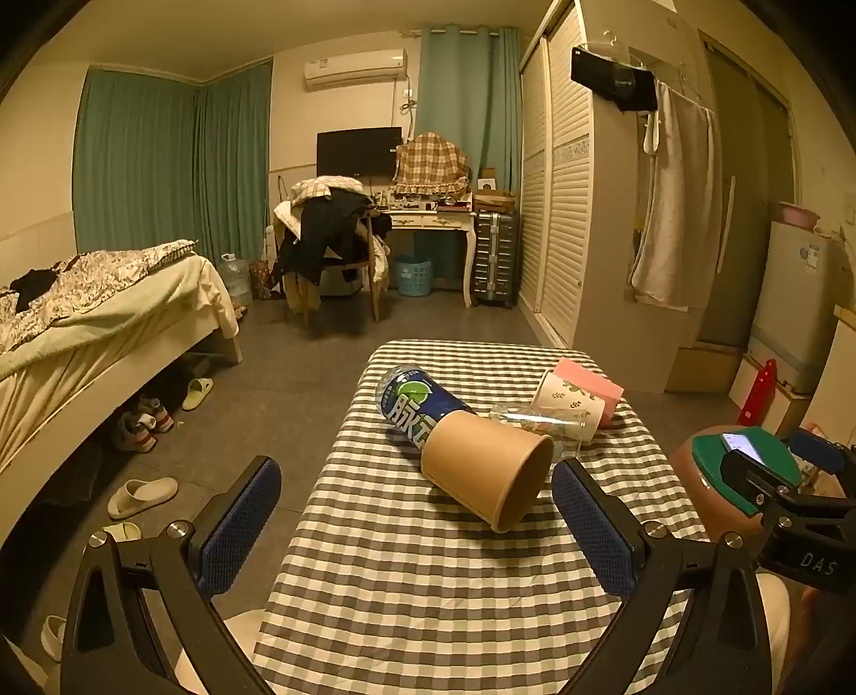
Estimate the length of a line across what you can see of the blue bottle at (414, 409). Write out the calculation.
Physical span ≈ 6.2 cm
Edge pixels: (397, 428), (438, 384)
Apparent span = √((438 − 397)² + (428 − 384)²) = 60 px
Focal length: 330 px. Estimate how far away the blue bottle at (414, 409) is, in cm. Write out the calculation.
Distance from the camera = focal length × physical span ÷ apparent span = 330 × 6.2 ÷ 60 = 34.1 cm
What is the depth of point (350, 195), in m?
1.539
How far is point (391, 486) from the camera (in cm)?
29.8
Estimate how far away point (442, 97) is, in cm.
204.5
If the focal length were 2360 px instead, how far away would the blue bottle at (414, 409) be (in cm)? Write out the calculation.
Distance from the camera = focal length × physical span ÷ apparent span = 2360 × 6.2 ÷ 60 = 243.9 cm
